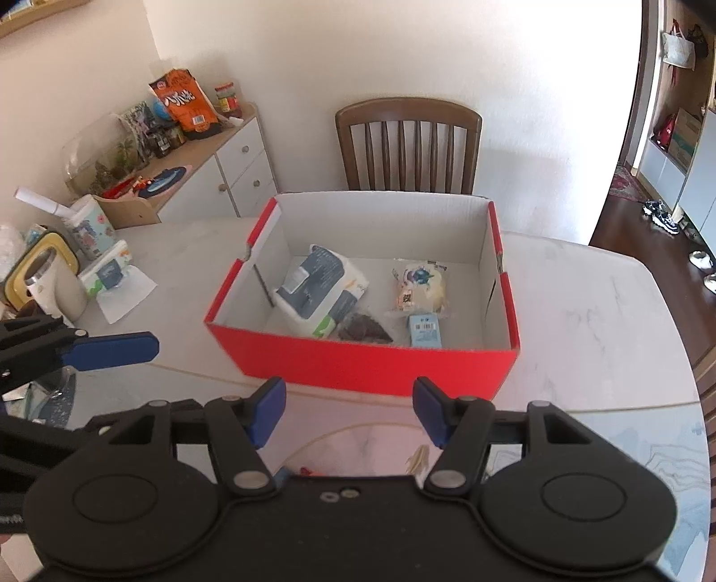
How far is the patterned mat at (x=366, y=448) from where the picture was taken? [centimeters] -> The camera is 30.8 cm from the patterned mat at (x=366, y=448).
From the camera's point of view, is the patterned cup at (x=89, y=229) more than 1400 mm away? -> No
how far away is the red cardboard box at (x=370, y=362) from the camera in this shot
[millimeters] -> 277 mm or so.
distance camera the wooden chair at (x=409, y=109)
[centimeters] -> The camera is 88.4 cm from the wooden chair at (x=409, y=109).
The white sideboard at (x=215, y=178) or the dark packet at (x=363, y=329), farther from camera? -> It would be the white sideboard.
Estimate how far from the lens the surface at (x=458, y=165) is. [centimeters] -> Its depth is about 98.0 cm.
